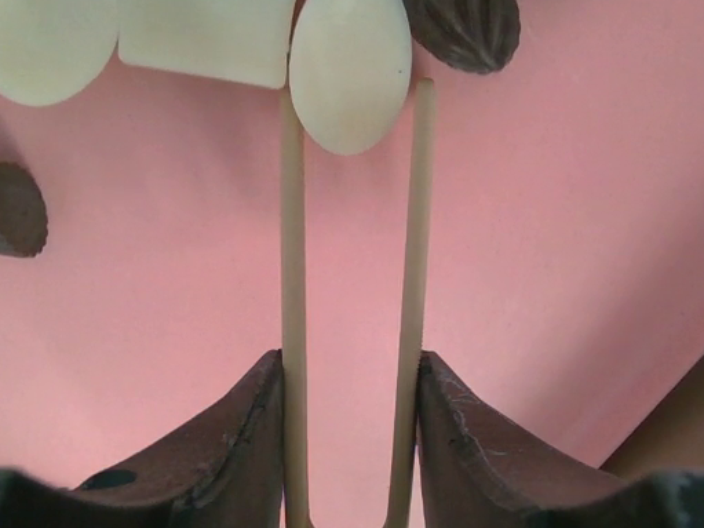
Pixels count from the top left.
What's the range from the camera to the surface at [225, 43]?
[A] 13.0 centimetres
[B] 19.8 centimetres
[A]
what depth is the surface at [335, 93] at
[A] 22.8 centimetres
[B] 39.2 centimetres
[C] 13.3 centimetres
[C]
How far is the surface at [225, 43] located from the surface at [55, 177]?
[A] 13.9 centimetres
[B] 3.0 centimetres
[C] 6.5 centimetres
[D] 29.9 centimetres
[C]
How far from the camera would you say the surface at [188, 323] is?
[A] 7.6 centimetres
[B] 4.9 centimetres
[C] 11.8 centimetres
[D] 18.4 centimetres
[D]
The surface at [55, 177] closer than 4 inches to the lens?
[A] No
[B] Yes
[A]
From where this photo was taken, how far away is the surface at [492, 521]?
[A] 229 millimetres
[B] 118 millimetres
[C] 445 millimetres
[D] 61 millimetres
[D]
